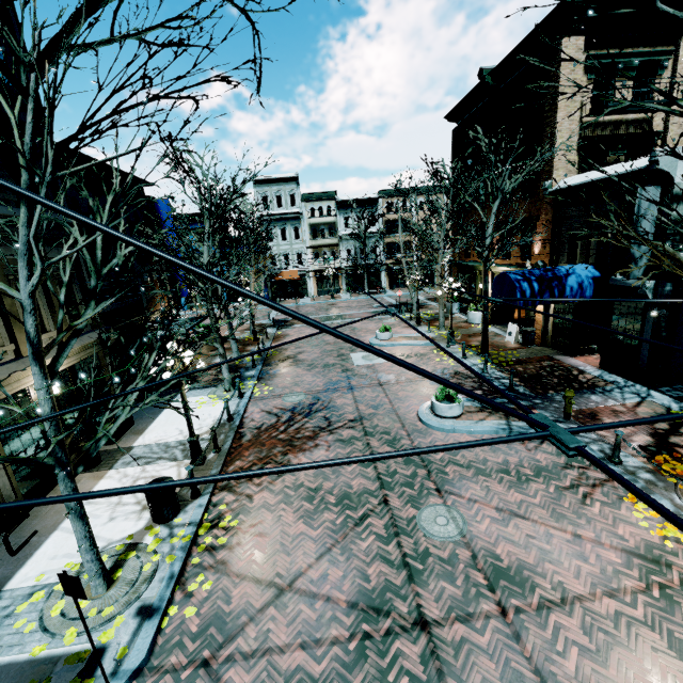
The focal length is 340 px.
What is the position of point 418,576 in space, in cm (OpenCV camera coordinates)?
(141, 429, 622)

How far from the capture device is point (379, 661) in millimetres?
5016

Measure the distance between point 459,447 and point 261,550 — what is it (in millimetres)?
7264

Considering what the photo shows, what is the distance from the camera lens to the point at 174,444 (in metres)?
11.2

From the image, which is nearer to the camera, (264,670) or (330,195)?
(264,670)

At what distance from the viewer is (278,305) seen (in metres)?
1.26

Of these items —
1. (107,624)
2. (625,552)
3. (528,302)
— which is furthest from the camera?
(528,302)

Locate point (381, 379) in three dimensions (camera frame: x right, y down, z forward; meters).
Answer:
(1.81, 1.71, 15.42)

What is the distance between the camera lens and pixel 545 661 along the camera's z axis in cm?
484

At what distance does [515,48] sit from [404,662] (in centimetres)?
2246

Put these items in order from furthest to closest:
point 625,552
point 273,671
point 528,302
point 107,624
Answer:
1. point 528,302
2. point 625,552
3. point 107,624
4. point 273,671

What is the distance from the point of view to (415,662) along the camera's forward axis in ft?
16.3

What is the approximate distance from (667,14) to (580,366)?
11.9 metres

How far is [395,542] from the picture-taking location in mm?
6969

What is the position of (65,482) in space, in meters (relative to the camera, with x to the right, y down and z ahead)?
(-4.58, 2.35, 5.68)

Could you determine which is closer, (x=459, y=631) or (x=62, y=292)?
(x=459, y=631)

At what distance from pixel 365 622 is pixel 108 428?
18.0ft

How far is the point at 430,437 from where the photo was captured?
10578 mm

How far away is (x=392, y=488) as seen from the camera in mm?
8523

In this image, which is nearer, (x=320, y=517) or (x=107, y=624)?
(x=107, y=624)

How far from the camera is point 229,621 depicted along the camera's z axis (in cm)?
575

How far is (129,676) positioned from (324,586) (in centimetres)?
308

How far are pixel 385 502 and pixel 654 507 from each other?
7.86 meters
